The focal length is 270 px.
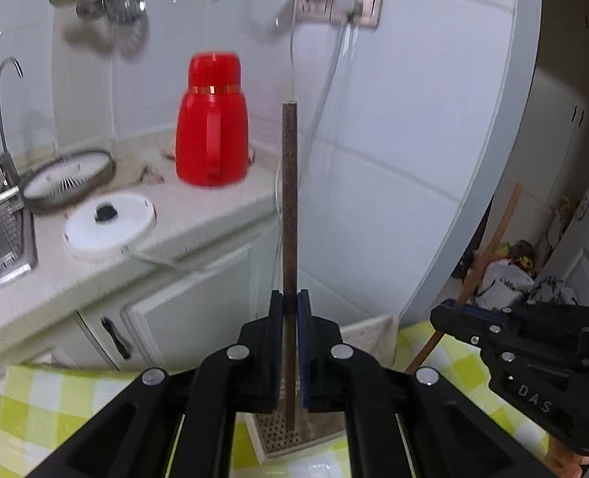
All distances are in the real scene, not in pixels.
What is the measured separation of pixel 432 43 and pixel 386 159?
0.655 feet

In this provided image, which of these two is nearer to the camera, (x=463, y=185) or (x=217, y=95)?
(x=463, y=185)

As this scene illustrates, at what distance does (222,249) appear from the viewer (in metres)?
0.490

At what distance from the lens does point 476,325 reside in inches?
5.14

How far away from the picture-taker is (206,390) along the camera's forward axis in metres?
0.062

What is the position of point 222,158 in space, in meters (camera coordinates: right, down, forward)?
(-0.119, -0.133, 0.430)

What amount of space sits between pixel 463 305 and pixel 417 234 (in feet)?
0.920

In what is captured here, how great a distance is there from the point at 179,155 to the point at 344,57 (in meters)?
0.325

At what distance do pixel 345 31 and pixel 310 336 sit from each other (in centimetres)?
44.9

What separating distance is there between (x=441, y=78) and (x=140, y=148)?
2.040 ft

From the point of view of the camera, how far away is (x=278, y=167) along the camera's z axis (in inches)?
21.34

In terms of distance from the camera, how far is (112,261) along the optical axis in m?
0.293

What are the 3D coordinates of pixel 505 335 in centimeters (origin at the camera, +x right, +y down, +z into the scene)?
(11.3, 5.3, 10.8)

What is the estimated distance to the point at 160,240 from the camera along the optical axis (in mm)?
343

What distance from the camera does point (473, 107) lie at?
27.9 cm

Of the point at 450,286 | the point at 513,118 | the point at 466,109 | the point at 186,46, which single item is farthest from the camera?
the point at 450,286

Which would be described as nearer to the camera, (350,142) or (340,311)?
(350,142)

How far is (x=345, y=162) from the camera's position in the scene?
455mm

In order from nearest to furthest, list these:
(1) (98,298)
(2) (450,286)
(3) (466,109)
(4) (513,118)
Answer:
(3) (466,109)
(1) (98,298)
(4) (513,118)
(2) (450,286)

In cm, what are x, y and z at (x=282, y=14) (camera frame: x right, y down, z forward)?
(-2.1, -42.3, 38.9)

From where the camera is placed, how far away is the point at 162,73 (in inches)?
20.68

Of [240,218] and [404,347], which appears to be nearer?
[404,347]

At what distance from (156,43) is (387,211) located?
24.84 inches
